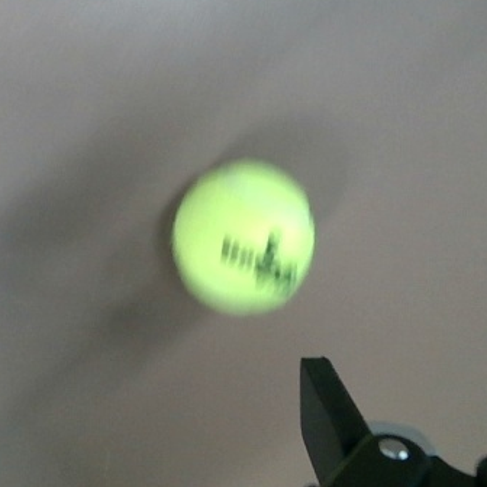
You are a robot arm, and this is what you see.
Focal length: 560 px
1. distance from fingertips to the tennis ball in cm? Answer in JSON.
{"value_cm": 10.4}
